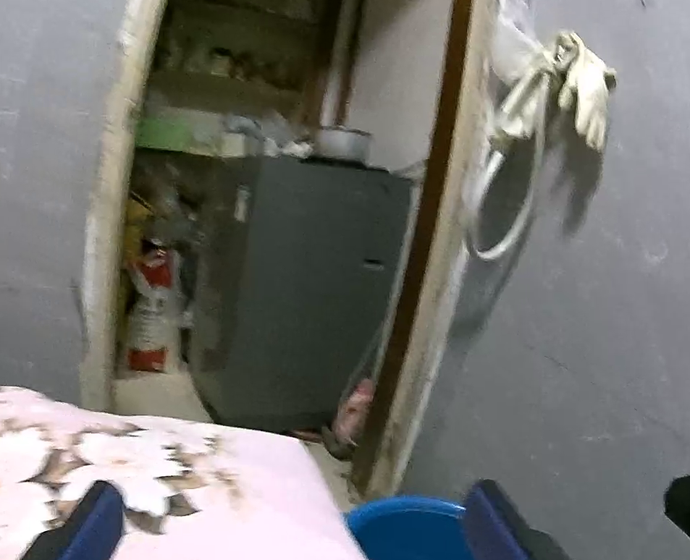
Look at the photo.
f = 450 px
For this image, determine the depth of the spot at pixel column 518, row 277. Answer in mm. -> 951 millimeters
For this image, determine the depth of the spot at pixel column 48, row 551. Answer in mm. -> 63 millimeters
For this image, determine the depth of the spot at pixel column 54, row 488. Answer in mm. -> 274 millimeters
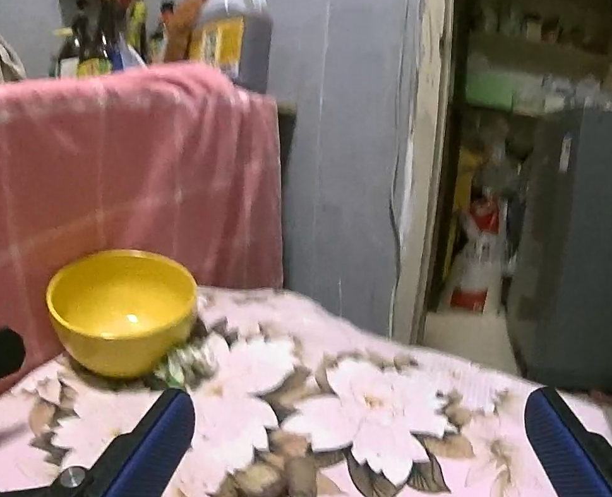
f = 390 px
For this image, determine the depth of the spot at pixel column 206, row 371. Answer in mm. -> 294 millimeters
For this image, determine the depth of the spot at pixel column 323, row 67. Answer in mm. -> 632 millimeters
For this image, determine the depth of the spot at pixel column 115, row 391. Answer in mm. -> 273 millimeters
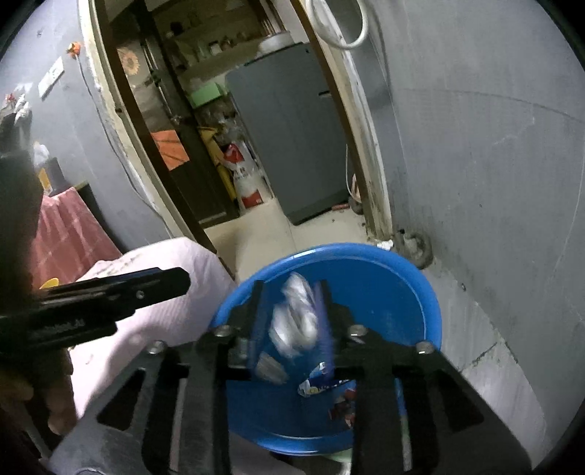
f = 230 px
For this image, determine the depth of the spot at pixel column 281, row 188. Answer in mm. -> 1085 millimeters
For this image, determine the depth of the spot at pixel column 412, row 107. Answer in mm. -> 484 millimeters
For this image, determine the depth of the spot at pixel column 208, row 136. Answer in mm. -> 1374 millimeters
